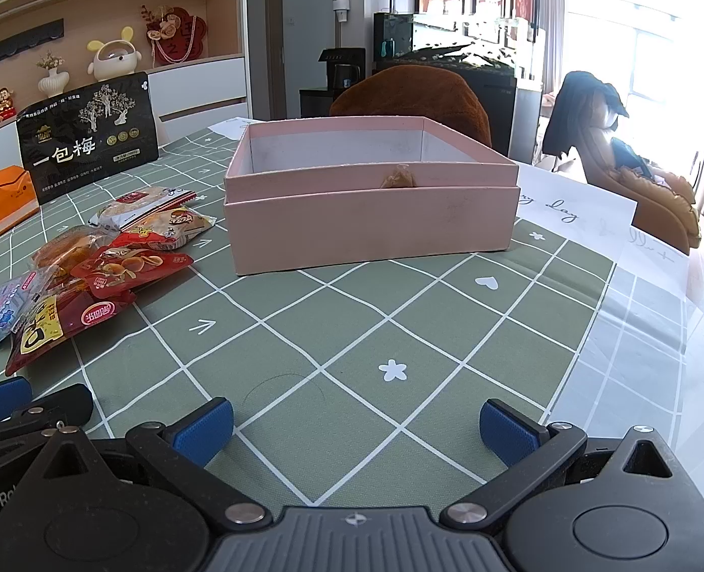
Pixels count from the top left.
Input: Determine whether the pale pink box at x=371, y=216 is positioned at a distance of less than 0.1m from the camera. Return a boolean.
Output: false
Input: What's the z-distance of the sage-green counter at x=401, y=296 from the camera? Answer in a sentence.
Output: Seen from the camera, the sage-green counter at x=401, y=296 lies at a depth of 0.222m.
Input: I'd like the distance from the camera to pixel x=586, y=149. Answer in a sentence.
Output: Along the camera's viewing axis, pixel x=586, y=149 is 1.532m out.
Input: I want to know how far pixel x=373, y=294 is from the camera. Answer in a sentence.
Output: The camera is separated from pixel x=373, y=294 by 0.225m.
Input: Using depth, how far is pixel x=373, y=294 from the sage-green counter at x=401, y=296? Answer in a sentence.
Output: distance from pixel x=373, y=294 to the sage-green counter at x=401, y=296 is roughly 0.017m
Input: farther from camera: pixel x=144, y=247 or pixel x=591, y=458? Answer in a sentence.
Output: Of pixel x=144, y=247 and pixel x=591, y=458, the more remote from the camera is pixel x=144, y=247.
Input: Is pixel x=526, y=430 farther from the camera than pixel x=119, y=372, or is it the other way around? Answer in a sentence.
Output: Checking pixel x=526, y=430 against pixel x=119, y=372, the farther from the camera turns out to be pixel x=119, y=372.
